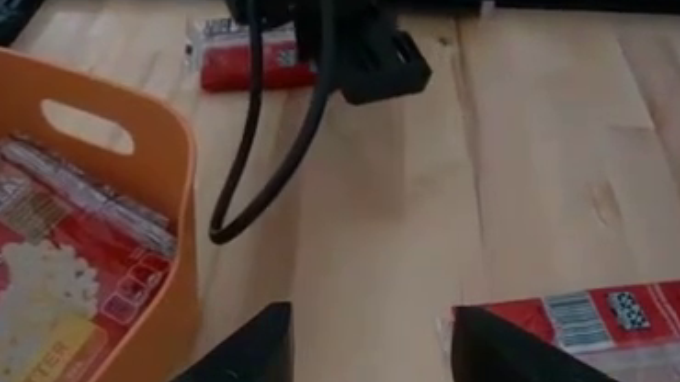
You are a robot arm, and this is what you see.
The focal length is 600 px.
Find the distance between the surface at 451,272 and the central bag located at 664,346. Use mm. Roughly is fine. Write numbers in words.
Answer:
one hundred seventeen millimetres
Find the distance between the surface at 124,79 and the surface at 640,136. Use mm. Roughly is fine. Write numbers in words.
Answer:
three hundred ninety-seven millimetres
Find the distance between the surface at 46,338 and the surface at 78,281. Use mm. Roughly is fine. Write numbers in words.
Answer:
twenty-seven millimetres
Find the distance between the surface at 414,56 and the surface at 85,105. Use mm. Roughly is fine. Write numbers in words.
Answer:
one hundred eighty-one millimetres
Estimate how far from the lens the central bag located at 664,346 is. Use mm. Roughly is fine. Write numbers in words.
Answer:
three hundred six millimetres
